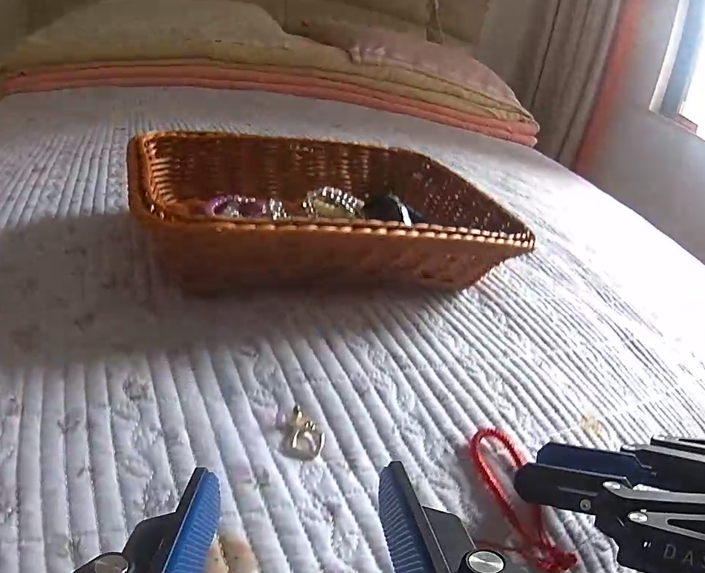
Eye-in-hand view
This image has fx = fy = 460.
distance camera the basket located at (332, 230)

approx. 0.246 meters

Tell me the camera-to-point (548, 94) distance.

approx. 2.076 meters

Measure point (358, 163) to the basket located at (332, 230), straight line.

approx. 0.206 meters

